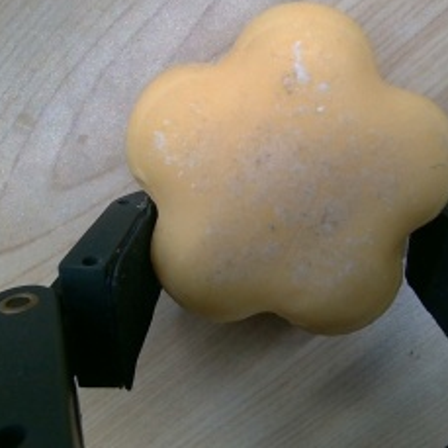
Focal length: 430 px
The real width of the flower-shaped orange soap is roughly 0.053 meters.
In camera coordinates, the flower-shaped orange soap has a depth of 0.065 meters.
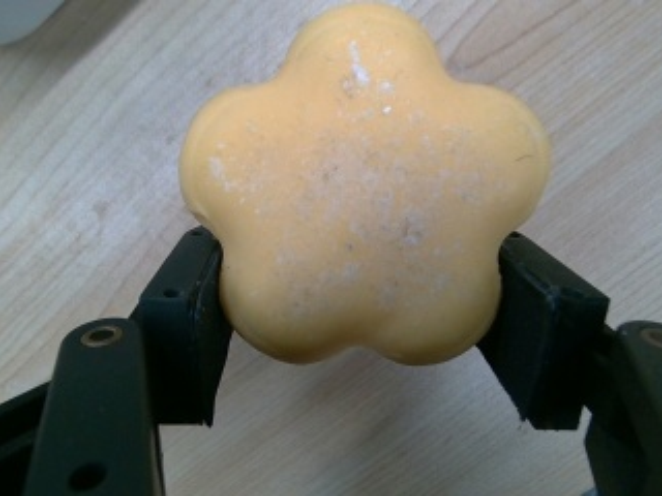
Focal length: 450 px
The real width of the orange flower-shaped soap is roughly 0.061 meters.
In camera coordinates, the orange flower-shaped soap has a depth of 0.071 meters.
